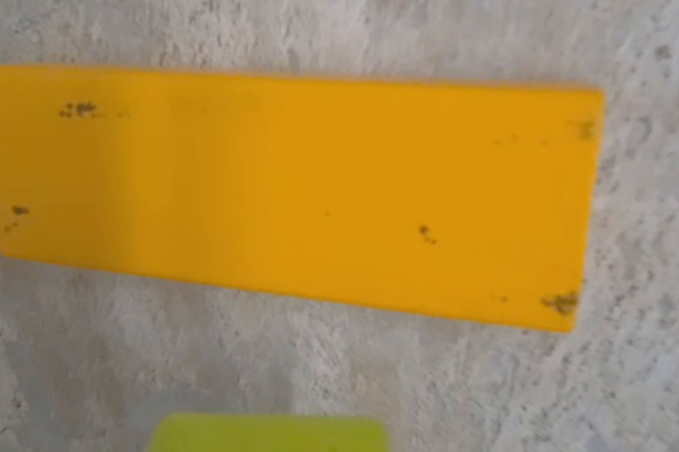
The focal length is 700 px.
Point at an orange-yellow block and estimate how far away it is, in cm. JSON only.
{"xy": [355, 192], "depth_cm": 9.7}
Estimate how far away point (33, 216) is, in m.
0.114
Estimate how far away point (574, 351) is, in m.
0.106
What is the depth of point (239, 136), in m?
0.100
